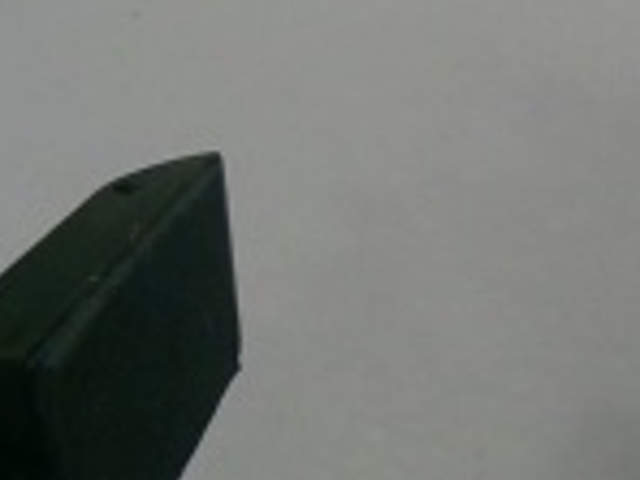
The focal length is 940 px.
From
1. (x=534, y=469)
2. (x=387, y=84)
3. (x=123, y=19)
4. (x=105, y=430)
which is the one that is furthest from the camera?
(x=123, y=19)

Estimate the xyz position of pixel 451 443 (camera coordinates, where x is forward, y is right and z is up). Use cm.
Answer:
(15.1, 2.1, -3.2)

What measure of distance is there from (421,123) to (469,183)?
0.019 meters

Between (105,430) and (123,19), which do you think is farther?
(123,19)

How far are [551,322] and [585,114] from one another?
47 mm

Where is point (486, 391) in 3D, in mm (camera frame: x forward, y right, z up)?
(154, 28, -25)

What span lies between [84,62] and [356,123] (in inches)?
2.59

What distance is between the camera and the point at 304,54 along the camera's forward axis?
20.7 centimetres

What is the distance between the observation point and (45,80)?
219mm

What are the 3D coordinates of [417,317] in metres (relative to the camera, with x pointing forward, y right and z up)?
(0.165, 0.017, -0.013)

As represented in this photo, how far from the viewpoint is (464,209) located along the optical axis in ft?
0.573

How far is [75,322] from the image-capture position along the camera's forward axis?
7.4 centimetres

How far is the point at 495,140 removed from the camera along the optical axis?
0.596 feet

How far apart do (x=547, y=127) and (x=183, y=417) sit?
0.368ft

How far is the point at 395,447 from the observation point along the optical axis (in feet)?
0.503

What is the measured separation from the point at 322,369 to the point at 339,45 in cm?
7.6

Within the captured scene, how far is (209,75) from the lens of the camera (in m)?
0.209

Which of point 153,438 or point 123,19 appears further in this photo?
point 123,19

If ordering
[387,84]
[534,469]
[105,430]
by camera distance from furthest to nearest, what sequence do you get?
[387,84] → [534,469] → [105,430]

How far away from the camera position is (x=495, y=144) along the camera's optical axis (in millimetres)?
181

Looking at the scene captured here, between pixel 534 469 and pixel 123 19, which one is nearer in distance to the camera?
pixel 534 469

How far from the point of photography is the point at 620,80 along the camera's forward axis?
0.601 ft
